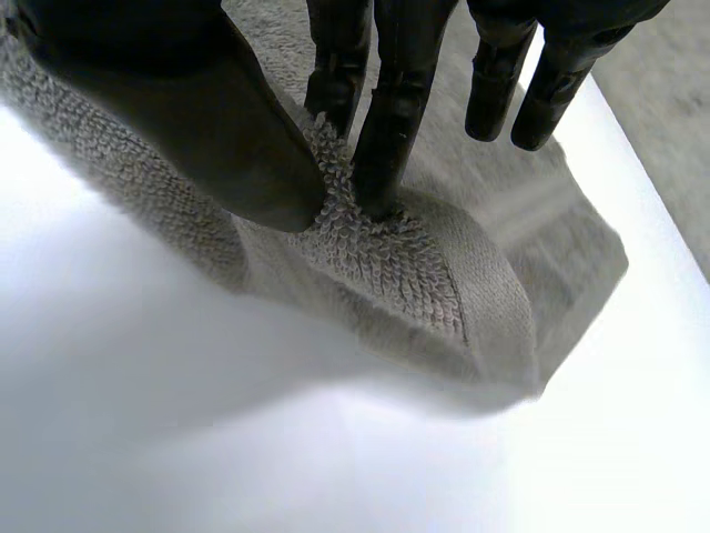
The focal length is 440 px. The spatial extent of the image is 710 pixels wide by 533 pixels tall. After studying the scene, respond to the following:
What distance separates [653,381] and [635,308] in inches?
2.60

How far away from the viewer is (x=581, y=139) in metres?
0.473

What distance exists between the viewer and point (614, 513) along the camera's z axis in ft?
0.959

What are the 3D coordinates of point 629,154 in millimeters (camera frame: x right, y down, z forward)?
(346, -134, 538)

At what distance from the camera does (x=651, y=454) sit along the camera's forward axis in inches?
13.10

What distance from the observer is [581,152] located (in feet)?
1.505

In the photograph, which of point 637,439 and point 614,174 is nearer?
point 637,439

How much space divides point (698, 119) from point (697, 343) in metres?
0.261

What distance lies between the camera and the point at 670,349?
0.406 metres

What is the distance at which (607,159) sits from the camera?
0.491 metres

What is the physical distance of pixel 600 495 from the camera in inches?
11.49

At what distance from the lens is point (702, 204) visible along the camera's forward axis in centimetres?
50.6

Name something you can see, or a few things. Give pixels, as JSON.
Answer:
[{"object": "flat woven band", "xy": [494, 310]}]

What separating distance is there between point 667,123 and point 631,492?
17.14 inches

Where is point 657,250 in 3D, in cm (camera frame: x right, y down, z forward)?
(33.4, -1.4, 47.2)

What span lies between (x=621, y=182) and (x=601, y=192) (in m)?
0.063

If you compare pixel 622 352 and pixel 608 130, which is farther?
pixel 608 130

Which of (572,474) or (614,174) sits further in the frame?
(614,174)
